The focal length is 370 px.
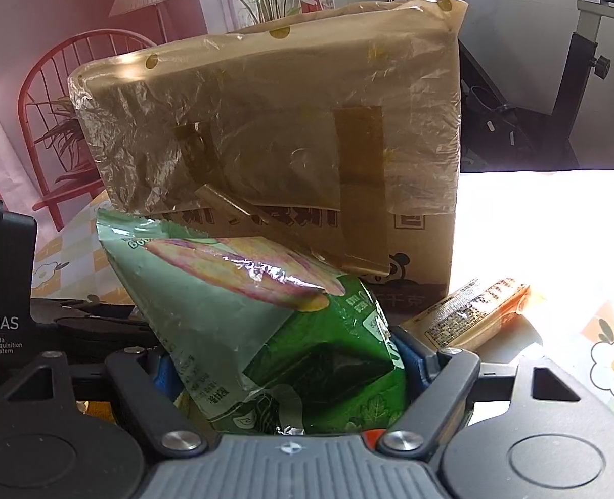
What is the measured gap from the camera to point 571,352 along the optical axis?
0.226m

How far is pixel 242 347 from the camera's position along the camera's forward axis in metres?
0.098

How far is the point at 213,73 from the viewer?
0.197 metres

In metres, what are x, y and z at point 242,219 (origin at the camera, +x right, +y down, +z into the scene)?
(-0.048, -0.022, 0.275)

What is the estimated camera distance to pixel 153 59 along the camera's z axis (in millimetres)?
200

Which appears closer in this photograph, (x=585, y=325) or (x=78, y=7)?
(x=585, y=325)

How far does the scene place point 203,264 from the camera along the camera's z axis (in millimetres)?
102

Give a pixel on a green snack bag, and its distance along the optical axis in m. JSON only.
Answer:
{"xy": [264, 311], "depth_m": 0.100}

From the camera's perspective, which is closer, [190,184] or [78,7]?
[190,184]

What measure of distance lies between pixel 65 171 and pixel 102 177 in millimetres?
650

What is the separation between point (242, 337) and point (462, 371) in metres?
0.057

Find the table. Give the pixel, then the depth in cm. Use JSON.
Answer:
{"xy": [573, 235], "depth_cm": 32.0}

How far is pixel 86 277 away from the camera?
417 mm

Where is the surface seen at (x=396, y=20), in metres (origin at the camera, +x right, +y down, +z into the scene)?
(0.046, -0.114, 0.160)

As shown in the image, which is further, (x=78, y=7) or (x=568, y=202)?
(x=78, y=7)

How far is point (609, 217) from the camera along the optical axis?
12.84 inches

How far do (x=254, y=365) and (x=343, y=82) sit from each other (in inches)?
6.05

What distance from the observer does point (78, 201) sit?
83.2cm

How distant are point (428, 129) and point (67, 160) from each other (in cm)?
88.0
